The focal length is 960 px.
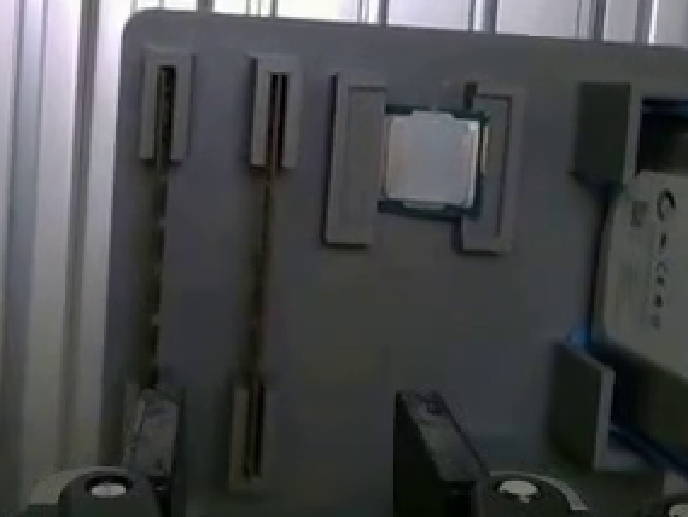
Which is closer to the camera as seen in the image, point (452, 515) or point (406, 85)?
point (452, 515)

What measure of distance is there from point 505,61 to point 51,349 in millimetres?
189

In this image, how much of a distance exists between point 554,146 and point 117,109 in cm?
15.3

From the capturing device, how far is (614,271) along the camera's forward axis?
0.337 metres

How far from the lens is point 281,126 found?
311 millimetres

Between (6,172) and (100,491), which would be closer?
(100,491)

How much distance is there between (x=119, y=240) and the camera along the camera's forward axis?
0.325 meters

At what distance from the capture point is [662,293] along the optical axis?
12.19 inches

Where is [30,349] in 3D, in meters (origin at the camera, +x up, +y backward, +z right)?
(-0.032, -0.334, -0.112)

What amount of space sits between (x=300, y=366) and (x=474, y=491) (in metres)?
0.222

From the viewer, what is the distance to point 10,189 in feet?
1.060

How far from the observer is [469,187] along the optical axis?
0.331 meters

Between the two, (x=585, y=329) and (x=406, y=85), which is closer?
(x=406, y=85)

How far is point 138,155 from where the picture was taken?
0.319 metres

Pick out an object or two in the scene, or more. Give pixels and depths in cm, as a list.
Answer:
- holder (414,324): 34.7 cm
- square processor chip (430,160): 32.9 cm
- dark strip (261,274): 33.1 cm

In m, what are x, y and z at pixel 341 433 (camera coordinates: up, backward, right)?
(-0.061, -0.349, -0.002)

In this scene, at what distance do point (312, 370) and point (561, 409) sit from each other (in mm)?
88

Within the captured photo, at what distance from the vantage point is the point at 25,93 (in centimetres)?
31.8
